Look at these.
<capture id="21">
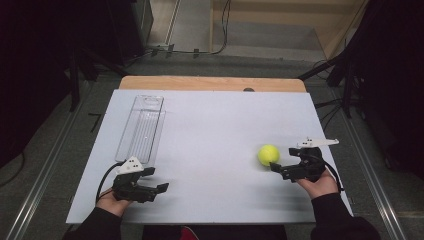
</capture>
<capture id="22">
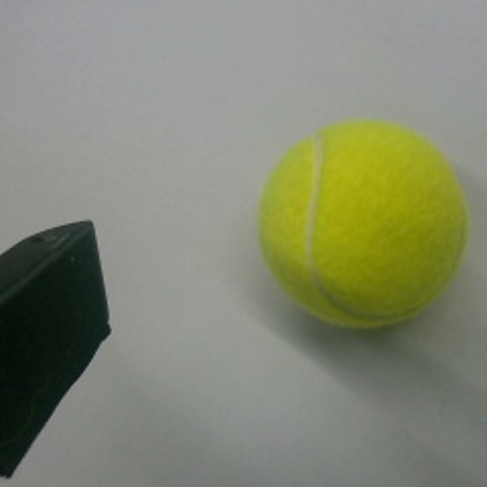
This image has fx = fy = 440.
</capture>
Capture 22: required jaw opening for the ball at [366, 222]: 2.4 in
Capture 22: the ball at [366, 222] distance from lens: 4.4 in
